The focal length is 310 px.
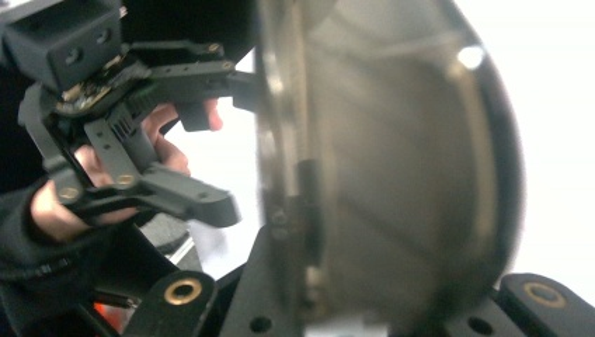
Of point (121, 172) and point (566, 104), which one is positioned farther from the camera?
point (566, 104)

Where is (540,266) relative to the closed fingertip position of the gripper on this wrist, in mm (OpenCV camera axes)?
(114, 43, 40)

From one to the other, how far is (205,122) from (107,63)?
0.225ft

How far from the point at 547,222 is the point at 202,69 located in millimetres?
210

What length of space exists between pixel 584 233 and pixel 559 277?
26mm

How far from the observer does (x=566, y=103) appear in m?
0.184

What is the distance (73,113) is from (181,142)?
0.934ft

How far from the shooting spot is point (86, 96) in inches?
6.50

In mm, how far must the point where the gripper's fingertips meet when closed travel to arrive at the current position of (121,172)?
89

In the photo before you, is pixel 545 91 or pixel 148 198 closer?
pixel 148 198

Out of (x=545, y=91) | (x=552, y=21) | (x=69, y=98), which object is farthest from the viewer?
(x=552, y=21)

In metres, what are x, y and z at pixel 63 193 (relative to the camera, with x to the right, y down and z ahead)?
(-0.105, 0.011, 0.136)

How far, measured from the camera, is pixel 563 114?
0.596 ft

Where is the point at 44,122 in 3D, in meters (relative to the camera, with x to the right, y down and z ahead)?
(-0.123, -0.022, 0.147)

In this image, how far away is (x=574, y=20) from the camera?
0.207 meters

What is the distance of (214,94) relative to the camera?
188mm

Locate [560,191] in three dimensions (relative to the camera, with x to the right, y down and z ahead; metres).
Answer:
(0.143, 0.013, 0.164)

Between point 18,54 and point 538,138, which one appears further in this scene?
point 538,138

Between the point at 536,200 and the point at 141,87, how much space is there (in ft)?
0.761

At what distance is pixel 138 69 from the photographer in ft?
0.591

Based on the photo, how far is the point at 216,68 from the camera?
0.183 meters

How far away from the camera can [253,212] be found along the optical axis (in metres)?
0.290

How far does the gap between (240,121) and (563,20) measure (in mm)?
308

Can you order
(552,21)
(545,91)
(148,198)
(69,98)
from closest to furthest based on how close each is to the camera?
(148,198) < (69,98) < (545,91) < (552,21)

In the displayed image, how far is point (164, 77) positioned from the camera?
6.84 inches

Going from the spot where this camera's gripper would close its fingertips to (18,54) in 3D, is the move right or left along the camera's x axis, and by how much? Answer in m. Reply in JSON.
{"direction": "left", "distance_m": 0.144}

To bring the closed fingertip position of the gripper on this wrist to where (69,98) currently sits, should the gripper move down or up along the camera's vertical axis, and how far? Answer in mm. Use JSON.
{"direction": "up", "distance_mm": 44}
